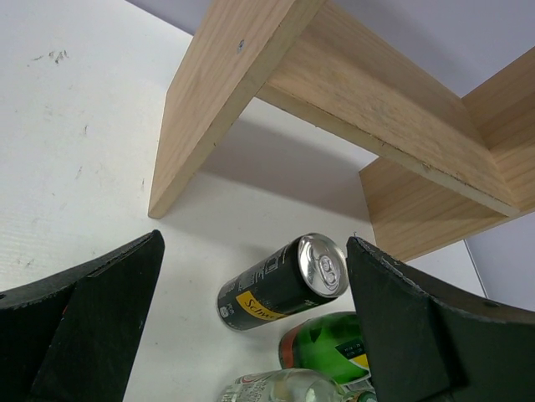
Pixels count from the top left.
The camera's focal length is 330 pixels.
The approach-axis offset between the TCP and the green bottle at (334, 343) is 13 millimetres.
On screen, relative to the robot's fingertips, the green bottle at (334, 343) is lower.
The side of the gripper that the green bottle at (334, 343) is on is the right.
